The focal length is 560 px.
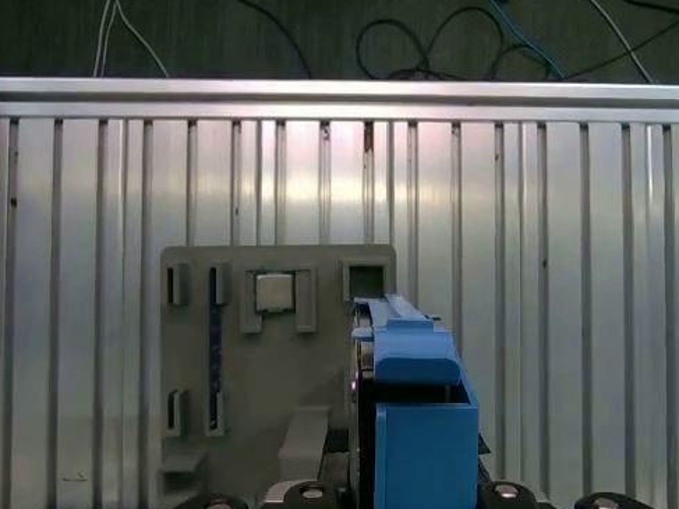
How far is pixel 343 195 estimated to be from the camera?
1.646ft

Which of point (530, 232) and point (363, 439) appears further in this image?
point (530, 232)

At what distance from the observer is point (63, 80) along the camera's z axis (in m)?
0.502

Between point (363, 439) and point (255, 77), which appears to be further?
point (255, 77)

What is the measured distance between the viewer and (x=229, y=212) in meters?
0.503

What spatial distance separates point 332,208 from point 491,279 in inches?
6.23

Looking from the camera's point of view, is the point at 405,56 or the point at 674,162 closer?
the point at 674,162

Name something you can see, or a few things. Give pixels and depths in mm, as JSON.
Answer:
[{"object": "grey fixture", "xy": [276, 321], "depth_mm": 491}]

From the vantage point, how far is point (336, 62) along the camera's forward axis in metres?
1.334

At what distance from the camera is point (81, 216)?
0.503 metres

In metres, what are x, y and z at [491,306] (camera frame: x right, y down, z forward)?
(0.138, 0.047, 0.498)

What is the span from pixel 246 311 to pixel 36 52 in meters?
1.219

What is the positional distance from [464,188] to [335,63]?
0.934 metres

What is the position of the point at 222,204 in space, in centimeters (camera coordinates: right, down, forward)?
(-10.5, -4.5, 50.3)

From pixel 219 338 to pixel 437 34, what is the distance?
3.610 feet

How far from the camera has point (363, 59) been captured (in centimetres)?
133.4

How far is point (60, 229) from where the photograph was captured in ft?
1.654

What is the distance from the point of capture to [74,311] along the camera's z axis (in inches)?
19.74
